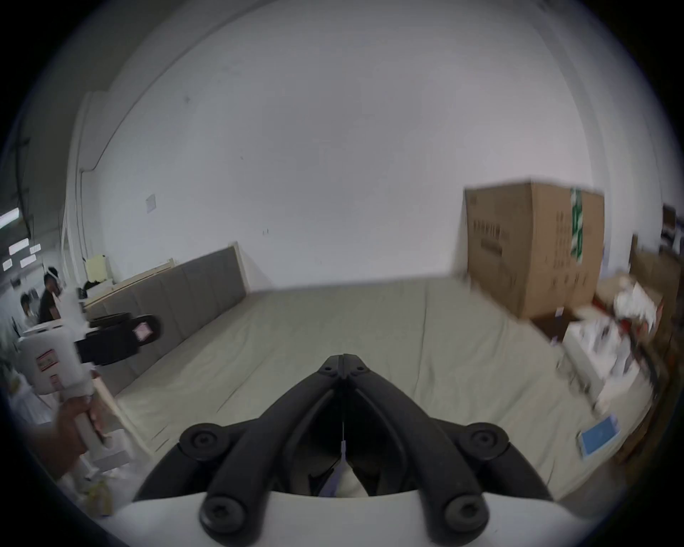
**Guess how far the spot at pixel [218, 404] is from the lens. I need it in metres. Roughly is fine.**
It's about 0.43 m away.

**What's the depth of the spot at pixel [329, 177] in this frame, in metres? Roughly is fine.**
Roughly 1.09 m.

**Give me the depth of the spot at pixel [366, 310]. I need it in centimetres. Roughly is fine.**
The depth is 89 cm.

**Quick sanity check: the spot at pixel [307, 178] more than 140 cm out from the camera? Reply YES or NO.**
NO

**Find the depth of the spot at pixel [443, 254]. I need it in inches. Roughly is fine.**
Estimated at 44 in.

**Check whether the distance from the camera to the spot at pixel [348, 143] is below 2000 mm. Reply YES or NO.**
YES

